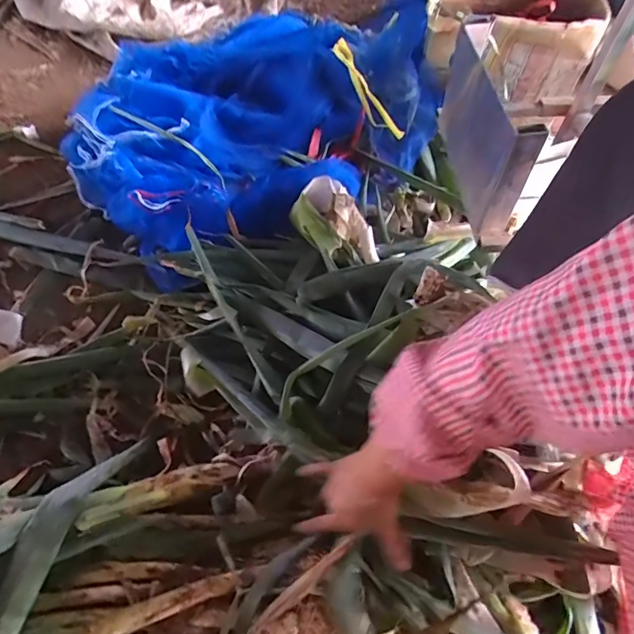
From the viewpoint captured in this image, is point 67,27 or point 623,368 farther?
point 67,27

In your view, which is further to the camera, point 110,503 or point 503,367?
point 110,503

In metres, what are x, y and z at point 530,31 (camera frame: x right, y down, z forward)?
(0.398, -0.533, 0.823)

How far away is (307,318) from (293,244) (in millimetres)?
198

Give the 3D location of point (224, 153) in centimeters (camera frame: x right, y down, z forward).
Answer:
(-18.1, -32.0, 86.4)

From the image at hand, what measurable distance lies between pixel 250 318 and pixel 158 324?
6.37 inches

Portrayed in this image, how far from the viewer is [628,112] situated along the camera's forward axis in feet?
1.400

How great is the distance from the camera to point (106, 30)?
3.548 ft

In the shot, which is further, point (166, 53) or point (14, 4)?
point (14, 4)

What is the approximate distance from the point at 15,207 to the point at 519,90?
1.066 meters

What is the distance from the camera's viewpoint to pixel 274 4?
3.776 feet

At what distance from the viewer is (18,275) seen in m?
0.794

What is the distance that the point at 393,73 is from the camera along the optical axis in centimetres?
89.8

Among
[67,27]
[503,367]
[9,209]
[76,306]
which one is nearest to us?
[503,367]

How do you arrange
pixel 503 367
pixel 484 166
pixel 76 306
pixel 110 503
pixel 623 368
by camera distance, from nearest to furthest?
pixel 623 368, pixel 503 367, pixel 110 503, pixel 484 166, pixel 76 306

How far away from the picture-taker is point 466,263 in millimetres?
812

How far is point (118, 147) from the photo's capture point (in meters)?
0.752

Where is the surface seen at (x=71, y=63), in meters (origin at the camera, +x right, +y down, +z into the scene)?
(-0.612, -0.631, 1.098)

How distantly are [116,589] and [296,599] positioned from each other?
20.4 centimetres

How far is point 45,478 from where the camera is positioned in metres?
0.631

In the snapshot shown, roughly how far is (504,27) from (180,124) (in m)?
0.624

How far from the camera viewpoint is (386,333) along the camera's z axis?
63.0 cm

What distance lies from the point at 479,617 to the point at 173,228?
721 millimetres
